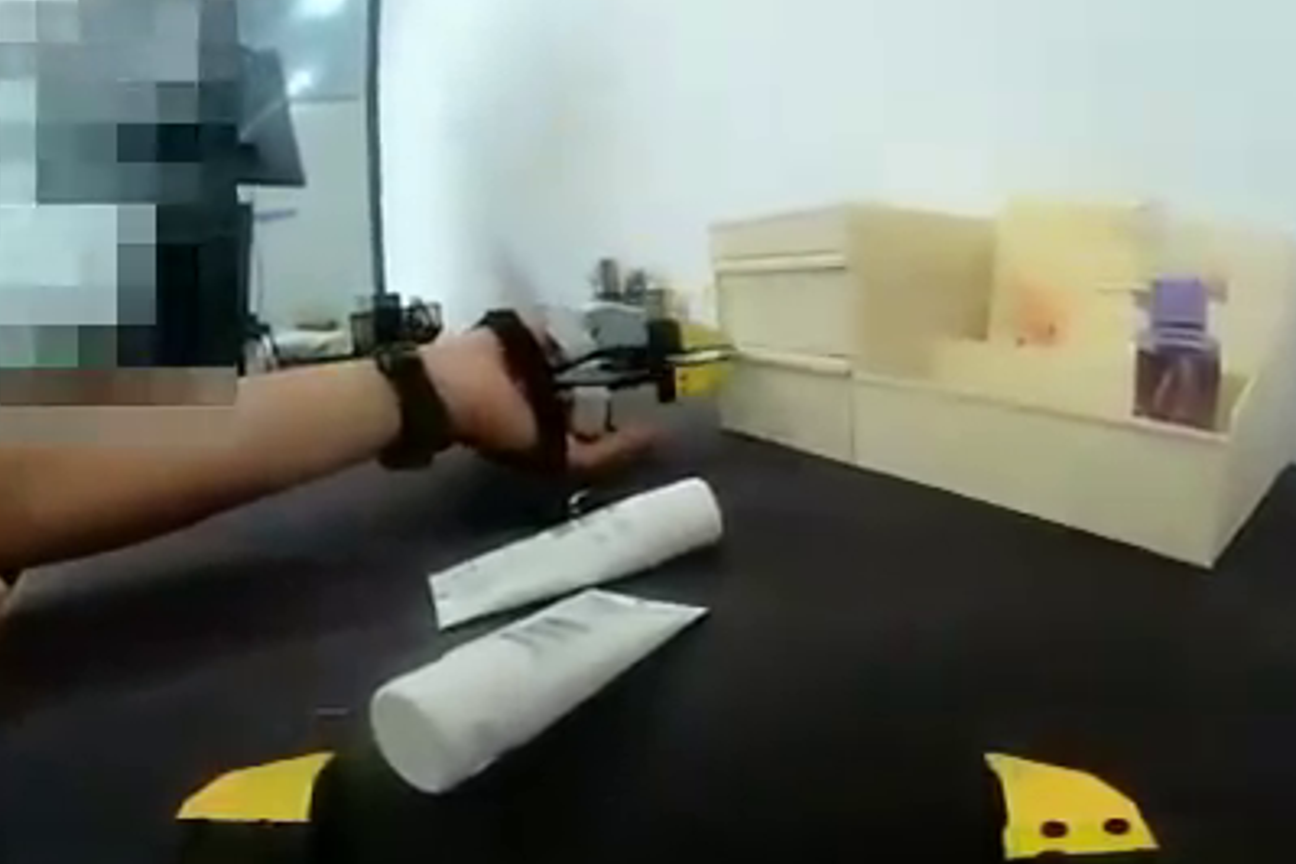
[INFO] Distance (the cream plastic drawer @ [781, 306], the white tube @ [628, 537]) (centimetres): 21.7
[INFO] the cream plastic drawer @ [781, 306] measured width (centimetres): 5.6
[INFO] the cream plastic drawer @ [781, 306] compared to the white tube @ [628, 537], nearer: white tube
